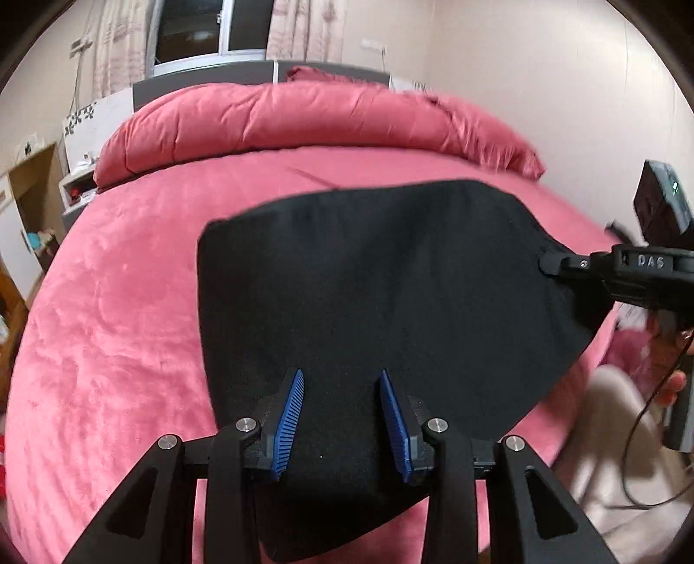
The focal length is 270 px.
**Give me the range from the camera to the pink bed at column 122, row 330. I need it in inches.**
7.2 in.

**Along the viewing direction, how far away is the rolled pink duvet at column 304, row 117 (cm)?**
54.9 cm.

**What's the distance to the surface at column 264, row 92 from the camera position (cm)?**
52.2 cm.

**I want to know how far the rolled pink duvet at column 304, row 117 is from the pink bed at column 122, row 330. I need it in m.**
0.621 m.

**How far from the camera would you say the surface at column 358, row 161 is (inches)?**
21.8 in.

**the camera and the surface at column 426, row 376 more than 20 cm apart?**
No.

